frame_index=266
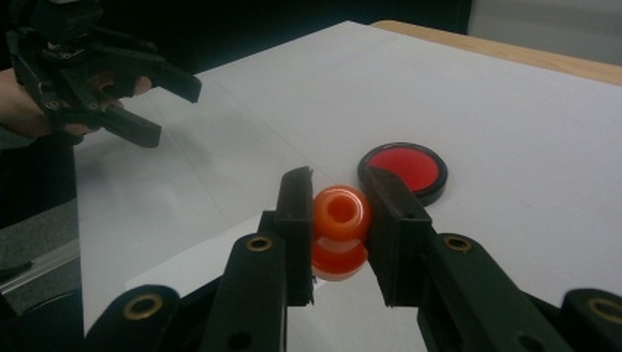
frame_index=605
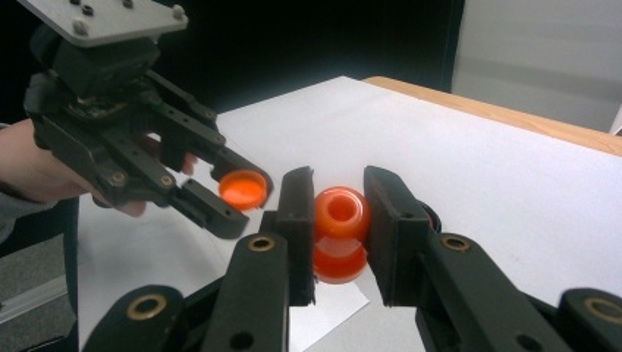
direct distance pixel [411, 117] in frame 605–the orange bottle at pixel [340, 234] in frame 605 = 41.1 cm
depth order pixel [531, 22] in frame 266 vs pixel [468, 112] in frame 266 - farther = pixel [531, 22] in frame 266
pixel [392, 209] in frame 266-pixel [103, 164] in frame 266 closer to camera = pixel [392, 209] in frame 266
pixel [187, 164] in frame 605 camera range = 21.6 cm
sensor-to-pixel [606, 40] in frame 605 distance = 125.3 cm
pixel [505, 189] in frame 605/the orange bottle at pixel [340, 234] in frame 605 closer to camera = the orange bottle at pixel [340, 234] in frame 605
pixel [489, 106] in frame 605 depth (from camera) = 51.8 cm
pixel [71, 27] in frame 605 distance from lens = 12.6 cm
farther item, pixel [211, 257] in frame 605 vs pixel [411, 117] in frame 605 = pixel [411, 117] in frame 605
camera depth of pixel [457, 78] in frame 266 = 37.9 cm
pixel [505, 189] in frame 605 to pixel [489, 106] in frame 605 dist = 27.0 cm
